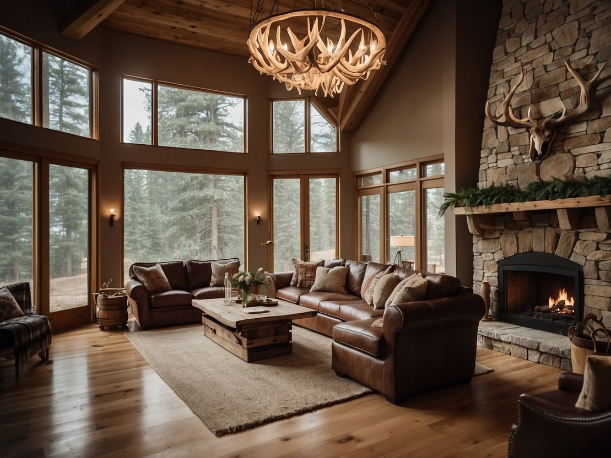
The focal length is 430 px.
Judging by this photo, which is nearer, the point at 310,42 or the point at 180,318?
the point at 310,42

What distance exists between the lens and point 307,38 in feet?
12.0

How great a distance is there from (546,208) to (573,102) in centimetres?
121

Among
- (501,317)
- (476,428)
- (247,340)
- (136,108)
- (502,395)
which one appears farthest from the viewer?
(136,108)

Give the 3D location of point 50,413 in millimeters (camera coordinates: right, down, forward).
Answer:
(-1906, 1377, 3243)

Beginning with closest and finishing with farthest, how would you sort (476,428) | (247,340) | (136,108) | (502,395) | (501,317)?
1. (476,428)
2. (502,395)
3. (247,340)
4. (501,317)
5. (136,108)

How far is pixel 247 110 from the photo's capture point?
803 centimetres

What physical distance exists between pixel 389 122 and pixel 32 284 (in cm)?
583

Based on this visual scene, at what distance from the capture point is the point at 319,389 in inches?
144

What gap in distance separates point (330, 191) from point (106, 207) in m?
3.91

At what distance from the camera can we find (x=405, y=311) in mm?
3341

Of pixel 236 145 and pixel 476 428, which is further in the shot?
pixel 236 145

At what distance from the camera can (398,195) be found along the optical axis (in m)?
7.22

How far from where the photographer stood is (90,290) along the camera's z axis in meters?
6.50

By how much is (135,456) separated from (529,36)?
19.4 feet

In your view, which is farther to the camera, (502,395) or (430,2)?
(430,2)

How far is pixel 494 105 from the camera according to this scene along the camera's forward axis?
5624 millimetres

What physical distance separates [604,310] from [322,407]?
305 centimetres

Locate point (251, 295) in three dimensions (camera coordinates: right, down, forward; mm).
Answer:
(-660, 812, 5278)

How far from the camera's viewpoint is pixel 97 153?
6.63 meters

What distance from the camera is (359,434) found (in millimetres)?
2881

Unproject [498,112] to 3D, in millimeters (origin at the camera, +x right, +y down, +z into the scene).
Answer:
(2449, -1480, 5445)

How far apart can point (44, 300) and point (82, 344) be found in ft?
3.51
